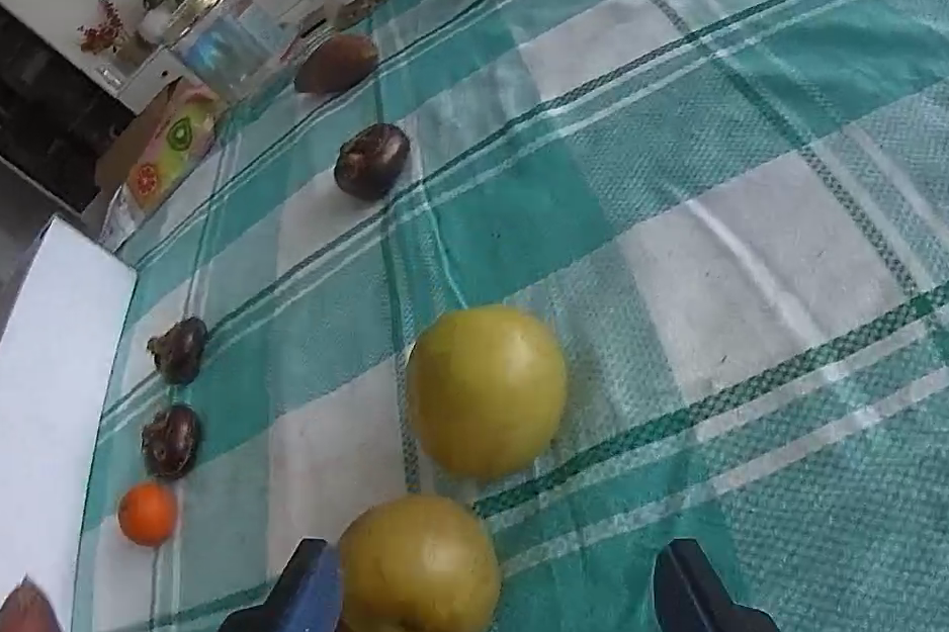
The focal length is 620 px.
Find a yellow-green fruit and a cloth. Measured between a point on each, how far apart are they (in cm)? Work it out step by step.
Yellow-green fruit: at (488, 367), depth: about 17.0 cm
Cloth: at (876, 153), depth: about 17.5 cm
Gap in the image plane: about 15.3 cm
Depth gap = 17.5 - 17.0 = 0.5 cm
Straight-line distance = sqrt(gap in the image plane^2 + depth gap^2) = sqrt(15.3^2 + 0.5^2) = 15.3 cm
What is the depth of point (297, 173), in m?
0.383
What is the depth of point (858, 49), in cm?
19.4
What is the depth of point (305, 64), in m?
0.405
